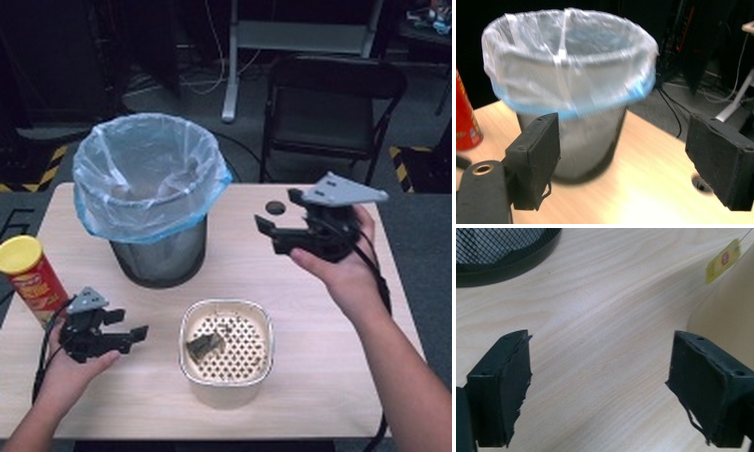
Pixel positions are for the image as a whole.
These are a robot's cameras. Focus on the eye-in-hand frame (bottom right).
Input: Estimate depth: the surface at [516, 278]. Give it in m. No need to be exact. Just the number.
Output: 0.20
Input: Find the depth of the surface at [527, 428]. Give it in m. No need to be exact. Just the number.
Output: 0.15
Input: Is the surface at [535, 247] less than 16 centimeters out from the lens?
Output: no
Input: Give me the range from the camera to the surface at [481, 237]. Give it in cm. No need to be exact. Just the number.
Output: 17
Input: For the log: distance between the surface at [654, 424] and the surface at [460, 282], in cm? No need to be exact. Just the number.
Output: 17
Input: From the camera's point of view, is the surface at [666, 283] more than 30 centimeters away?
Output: no
